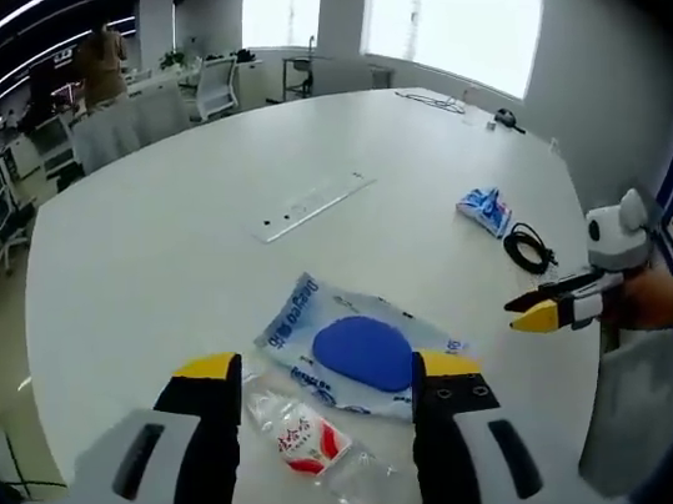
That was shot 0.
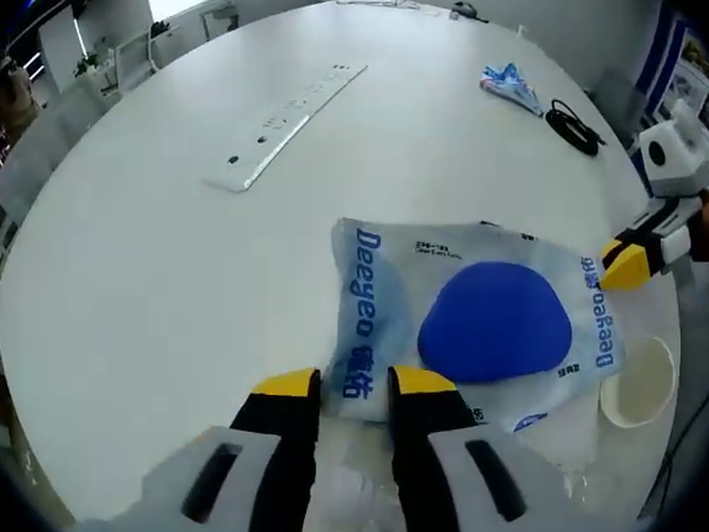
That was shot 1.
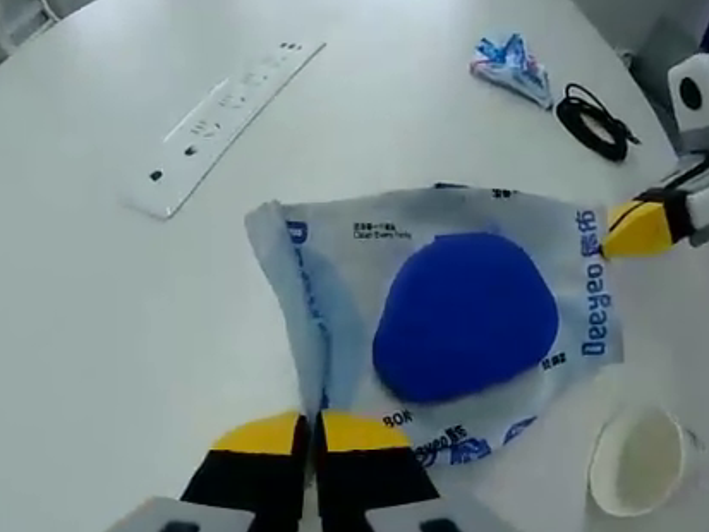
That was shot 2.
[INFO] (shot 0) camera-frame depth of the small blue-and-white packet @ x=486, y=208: 44.7 cm
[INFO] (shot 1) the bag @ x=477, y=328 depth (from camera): 13.0 cm
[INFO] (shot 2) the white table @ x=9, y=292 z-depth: 17.2 cm
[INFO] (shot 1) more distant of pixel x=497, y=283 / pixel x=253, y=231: pixel x=253, y=231
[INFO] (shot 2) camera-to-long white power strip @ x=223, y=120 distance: 27.6 cm
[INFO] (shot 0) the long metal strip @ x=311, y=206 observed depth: 44.3 cm
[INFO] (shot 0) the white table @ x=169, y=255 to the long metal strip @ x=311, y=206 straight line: 24.8 cm
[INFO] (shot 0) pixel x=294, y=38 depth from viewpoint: 264.5 cm
